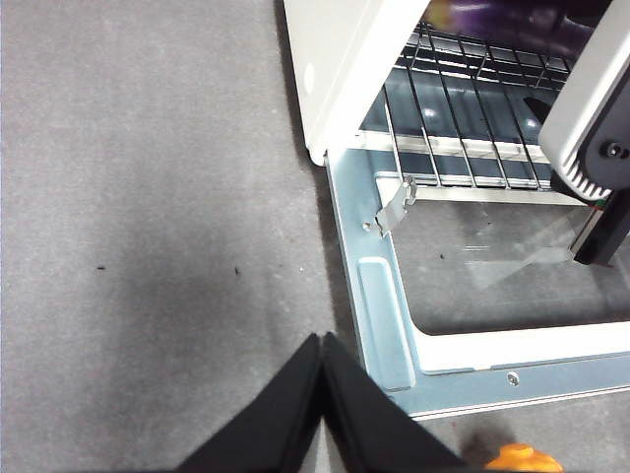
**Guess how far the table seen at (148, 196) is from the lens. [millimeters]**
The depth is 275 millimeters.

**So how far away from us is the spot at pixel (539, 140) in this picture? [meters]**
I'd estimate 0.200 meters.

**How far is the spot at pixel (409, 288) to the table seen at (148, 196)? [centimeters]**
Looks like 17.7 centimeters.

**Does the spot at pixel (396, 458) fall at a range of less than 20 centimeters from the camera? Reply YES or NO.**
YES.

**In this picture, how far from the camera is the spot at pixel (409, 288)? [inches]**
About 11.8 inches.

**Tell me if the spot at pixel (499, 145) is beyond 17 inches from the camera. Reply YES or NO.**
NO.

